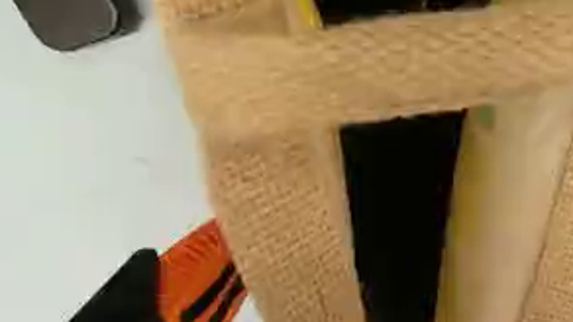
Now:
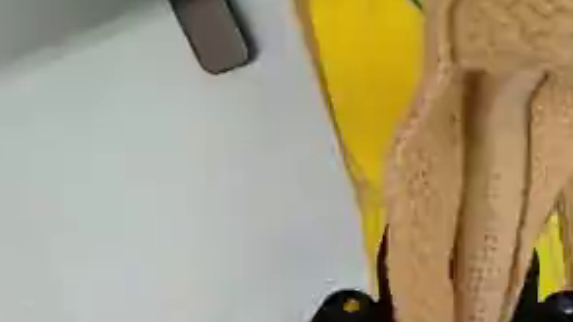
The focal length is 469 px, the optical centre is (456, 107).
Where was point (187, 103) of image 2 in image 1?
[30, 98]
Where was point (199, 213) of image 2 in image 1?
[68, 270]
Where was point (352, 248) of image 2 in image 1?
out of view
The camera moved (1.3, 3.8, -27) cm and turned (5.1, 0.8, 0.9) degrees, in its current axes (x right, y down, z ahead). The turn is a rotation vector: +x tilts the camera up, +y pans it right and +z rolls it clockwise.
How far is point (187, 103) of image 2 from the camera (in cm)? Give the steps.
Same point in image 1: (30, 98)
Lens distortion: too large to triangulate
Depth ≈ 64.4 cm
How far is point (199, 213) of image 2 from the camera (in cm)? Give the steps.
Same point in image 1: (68, 270)
Lens distortion: too large to triangulate
Depth ≈ 66.5 cm
